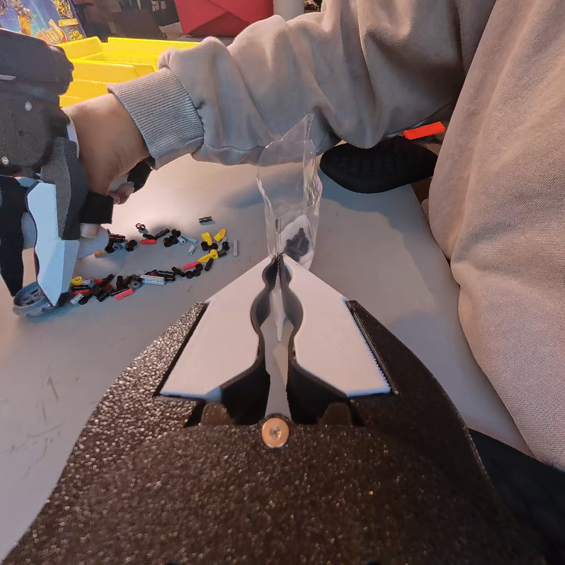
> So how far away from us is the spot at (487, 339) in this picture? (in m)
0.183
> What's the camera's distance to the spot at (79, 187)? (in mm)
179
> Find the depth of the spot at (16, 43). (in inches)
5.9
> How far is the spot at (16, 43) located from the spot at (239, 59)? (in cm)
16.8
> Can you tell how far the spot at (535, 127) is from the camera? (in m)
0.161
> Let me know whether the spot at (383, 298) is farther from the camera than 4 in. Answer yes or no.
Yes.
